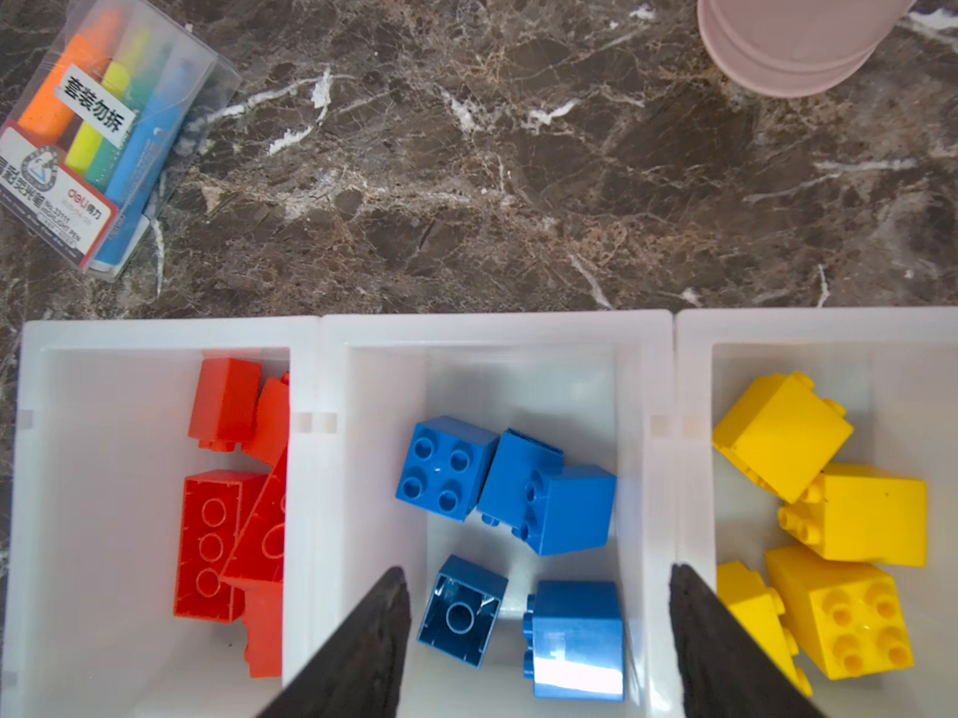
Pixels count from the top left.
fingers to the highlighter pack located at (98, 140) forward along the tool axis (mm):
194
estimated depth of the small yellow lego located at (857, 517) (mm):
161
the white sticker located at (82, 93) depth (mm):
225
